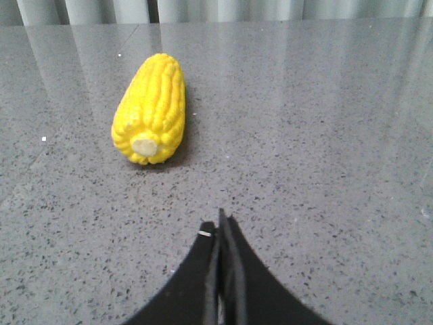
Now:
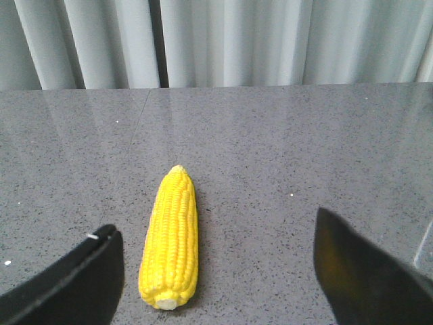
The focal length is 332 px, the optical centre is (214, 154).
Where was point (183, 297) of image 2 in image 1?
[165, 142]
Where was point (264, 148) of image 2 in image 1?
[262, 58]
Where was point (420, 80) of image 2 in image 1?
[426, 15]
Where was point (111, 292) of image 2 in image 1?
on the gripper
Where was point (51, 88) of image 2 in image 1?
[33, 24]
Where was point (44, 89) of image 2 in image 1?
[26, 25]
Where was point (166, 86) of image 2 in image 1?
[156, 22]
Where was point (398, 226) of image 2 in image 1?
[414, 106]
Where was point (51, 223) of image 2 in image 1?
[18, 109]
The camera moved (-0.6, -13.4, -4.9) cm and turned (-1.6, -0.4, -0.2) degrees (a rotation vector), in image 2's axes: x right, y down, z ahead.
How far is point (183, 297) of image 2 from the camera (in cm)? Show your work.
Match in image 1: (165, 142)
Lens distortion: small
Without the rotation = (165, 142) rotated by (1.6, 0.4, 0.2) degrees = (167, 133)
Disparity in y = 133 - 297 = -164 px
Pixels from centre = 133 - 154 = -21 px
Depth = (focal length * move down - pixels from centre * move ahead) / disparity = (332 * (-13.4) - (-21) * (-4.9)) / (-164) = (-4448.8 - 102.9) / (-164) = -4551.7 / (-164) = 27.8 cm
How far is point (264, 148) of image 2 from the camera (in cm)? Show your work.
Match in image 1: (262, 58)
Lens distortion: small
Without the rotation = (262, 58) rotated by (1.6, 0.4, 0.2) degrees = (265, 48)
Disparity in y = 48 - 148 = -100 px
Pixels from centre = 48 - 154 = -106 px
Depth = (focal length * move down - pixels from centre * move ahead) / disparity = (332 * (-13.4) - (-106) * (-4.9)) / (-100) = (-4448.8 - 519.4) / (-100) = -4968.2 / (-100) = 49.7 cm
